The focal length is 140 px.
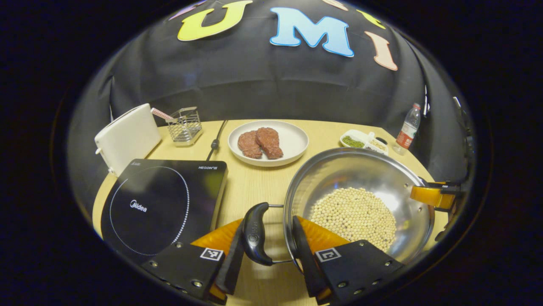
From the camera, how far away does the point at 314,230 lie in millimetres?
102

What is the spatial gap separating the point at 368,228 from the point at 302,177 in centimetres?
16.3

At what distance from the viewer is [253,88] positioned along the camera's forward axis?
1.533 feet

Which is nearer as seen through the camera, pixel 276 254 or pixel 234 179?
pixel 276 254

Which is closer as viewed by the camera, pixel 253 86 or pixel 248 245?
pixel 248 245

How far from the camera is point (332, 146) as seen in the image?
1.267 feet

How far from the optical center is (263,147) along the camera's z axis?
0.333 meters

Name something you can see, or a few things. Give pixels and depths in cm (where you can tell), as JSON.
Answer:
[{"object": "black side handle", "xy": [254, 233], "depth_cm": 10.1}, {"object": "induction cooktop", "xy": [163, 204], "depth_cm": 14.4}, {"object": "wooden counter", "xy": [258, 182], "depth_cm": 27.1}, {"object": "white box", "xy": [127, 138]}, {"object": "wire basket", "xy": [183, 125]}, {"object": "steel pot", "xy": [360, 199], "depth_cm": 20.7}]

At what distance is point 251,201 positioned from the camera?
23.4 cm

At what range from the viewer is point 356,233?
5.89 inches

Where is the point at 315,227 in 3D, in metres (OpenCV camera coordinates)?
(0.043, 0.079, 0.109)

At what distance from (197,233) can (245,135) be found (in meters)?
0.314

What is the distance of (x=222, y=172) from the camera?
21.6 centimetres

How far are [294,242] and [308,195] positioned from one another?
4.39 inches

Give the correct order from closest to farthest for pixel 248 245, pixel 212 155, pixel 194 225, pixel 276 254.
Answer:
pixel 248 245 → pixel 194 225 → pixel 276 254 → pixel 212 155

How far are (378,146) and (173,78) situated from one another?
871 mm

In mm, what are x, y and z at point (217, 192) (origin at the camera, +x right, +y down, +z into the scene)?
(-79, 62, 182)

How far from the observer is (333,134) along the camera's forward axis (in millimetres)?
451
